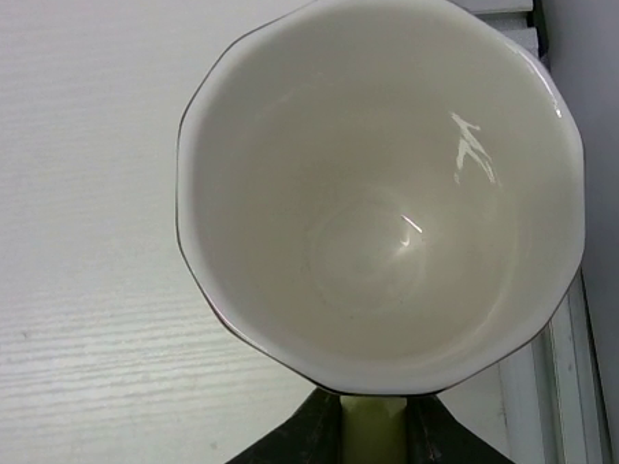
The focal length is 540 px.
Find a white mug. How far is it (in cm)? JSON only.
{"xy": [382, 204], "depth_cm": 14.8}
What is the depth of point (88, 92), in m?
0.22
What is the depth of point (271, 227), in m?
0.13
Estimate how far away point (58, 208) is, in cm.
21.3
